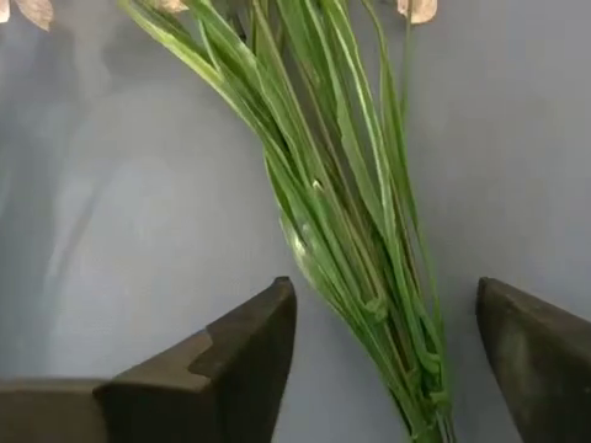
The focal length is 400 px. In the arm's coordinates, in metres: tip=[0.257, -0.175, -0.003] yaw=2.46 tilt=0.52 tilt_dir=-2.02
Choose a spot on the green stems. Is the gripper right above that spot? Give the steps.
Green stems: pixel (361, 257)
Spot straight below the gripper: (388, 294)
Offset right in the image: about -0.006 m
Offset up in the image: about 0.009 m
Image right, in the arm's axes = (cos(yaw), sin(yaw)) = (cos(2.46), sin(2.46)) = (-0.777, 0.630)
Image up, in the arm's axes = (-sin(yaw), cos(yaw)) = (-0.630, -0.777)
Move = offset right * image right + offset up * image up = -0.006 * (-0.777, 0.630) + 0.009 * (-0.630, -0.777) = (-0.001, -0.011) m
New position = tip + move = (0.257, -0.175) + (-0.001, -0.011) = (0.256, -0.186) m
Length of the move = sqrt((-0.001)^2 + (-0.011)^2) = 0.011 m
Lined up (within 0.02 m)? 0.011 < 0.02, so yes
